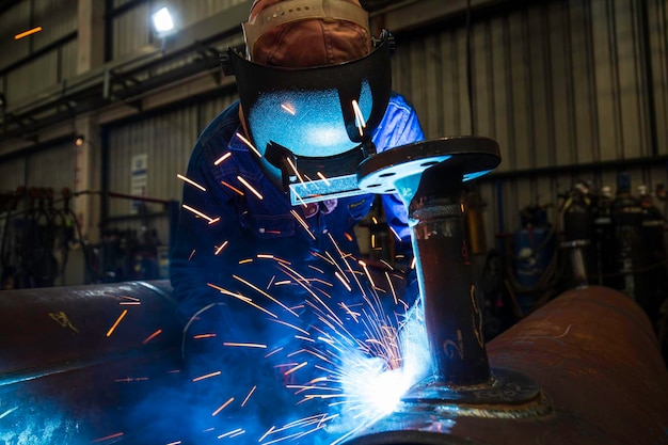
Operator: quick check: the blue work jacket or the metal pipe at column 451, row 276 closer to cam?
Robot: It's the metal pipe.
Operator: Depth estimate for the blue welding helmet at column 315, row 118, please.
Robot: Its depth is about 1.1 m.
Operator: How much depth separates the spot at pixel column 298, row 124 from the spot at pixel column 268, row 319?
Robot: By about 0.3 m.
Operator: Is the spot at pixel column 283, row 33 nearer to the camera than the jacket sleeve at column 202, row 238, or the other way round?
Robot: The nearer one is the spot at pixel column 283, row 33.
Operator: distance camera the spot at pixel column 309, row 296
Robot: About 1.5 m.
